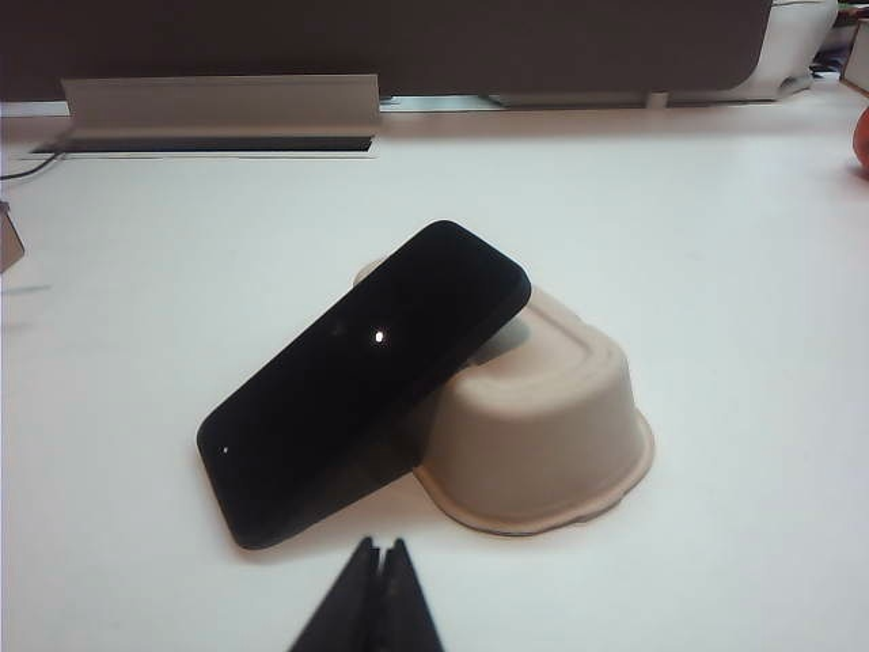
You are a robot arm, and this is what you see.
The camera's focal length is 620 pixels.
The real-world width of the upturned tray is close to 10 centimetres.
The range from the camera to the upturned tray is 24 centimetres.
